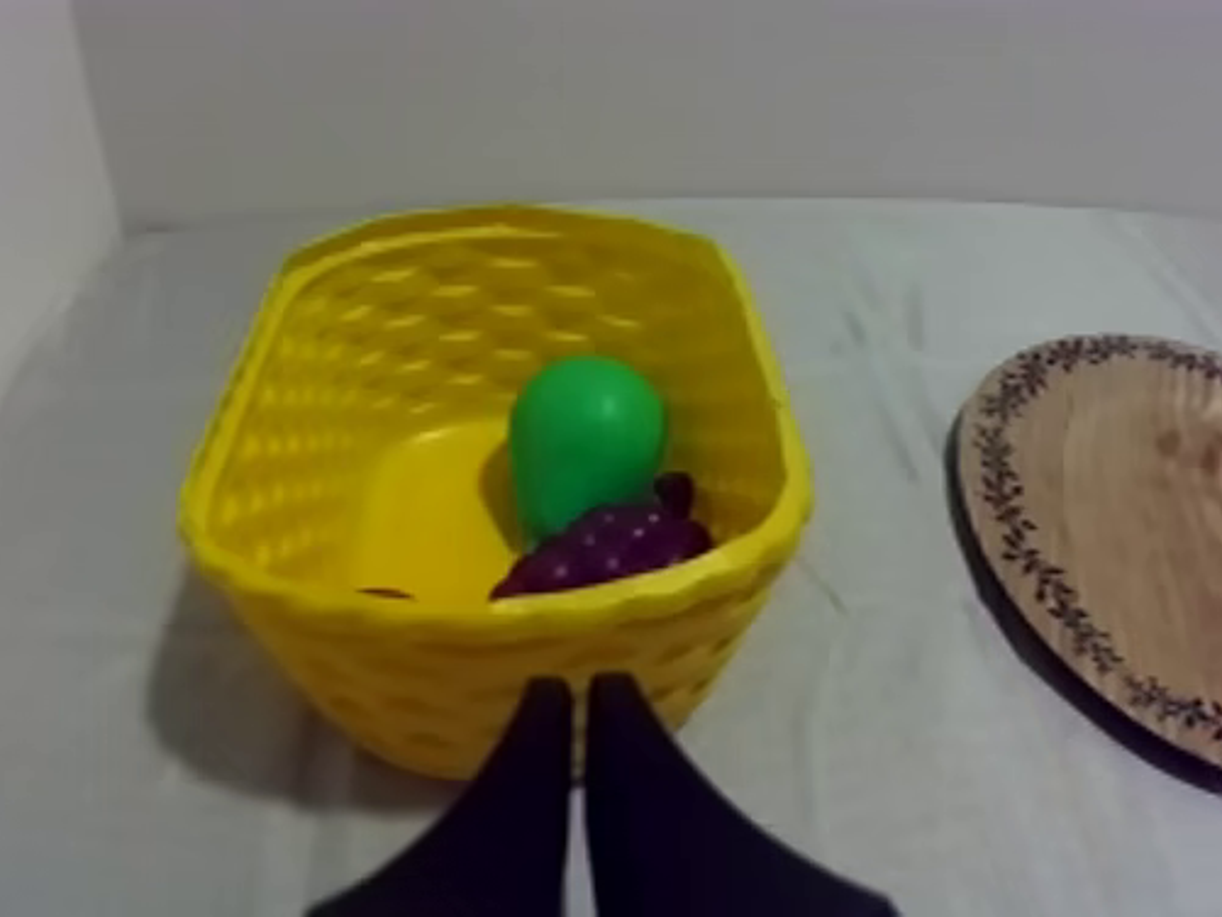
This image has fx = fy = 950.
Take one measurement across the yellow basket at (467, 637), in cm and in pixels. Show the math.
Physical size ~ 18.3 cm
Edge pixels: (188, 554), (788, 409)
Size in pixels = sqrt((788 - 188)**2 + (554 - 409)**2) = 617 px
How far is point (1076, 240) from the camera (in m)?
0.584
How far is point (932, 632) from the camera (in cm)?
34.5
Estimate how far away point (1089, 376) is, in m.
0.446
